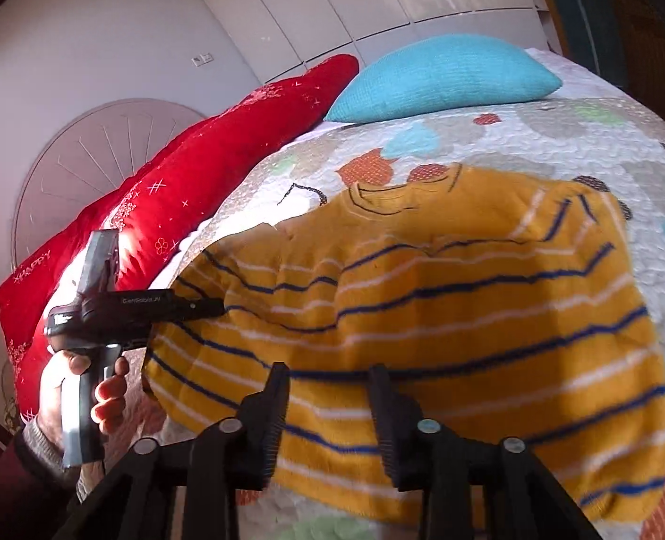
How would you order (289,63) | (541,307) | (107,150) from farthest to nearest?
1. (289,63)
2. (107,150)
3. (541,307)

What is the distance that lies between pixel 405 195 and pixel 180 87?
6.009 feet

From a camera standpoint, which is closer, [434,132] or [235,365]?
[235,365]

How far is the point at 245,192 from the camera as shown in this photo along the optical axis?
0.57 meters

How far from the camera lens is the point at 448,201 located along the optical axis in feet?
0.74

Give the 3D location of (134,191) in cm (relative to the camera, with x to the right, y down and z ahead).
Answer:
(-42.1, -17.7, 50.3)

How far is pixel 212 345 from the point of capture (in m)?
0.22

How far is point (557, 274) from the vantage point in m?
0.13

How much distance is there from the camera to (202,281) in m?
0.26

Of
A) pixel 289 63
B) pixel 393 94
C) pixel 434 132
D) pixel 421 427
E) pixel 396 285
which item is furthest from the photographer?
pixel 289 63

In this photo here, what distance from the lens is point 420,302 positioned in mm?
142

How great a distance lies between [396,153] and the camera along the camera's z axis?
40.3cm

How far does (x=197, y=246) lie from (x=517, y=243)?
1.579ft

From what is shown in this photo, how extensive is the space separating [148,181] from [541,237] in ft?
2.17

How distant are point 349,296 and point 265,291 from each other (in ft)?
0.32

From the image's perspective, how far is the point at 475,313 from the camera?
12.9 cm

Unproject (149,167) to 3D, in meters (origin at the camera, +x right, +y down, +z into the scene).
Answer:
(-0.725, -0.428, 0.951)

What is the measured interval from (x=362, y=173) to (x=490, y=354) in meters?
0.34

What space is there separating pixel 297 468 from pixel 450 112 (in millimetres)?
550

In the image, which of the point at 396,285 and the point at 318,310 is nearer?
the point at 396,285

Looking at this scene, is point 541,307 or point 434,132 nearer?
point 541,307

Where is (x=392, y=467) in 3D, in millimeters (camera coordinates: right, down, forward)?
(17, 54, 66)

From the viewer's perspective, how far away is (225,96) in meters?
1.68
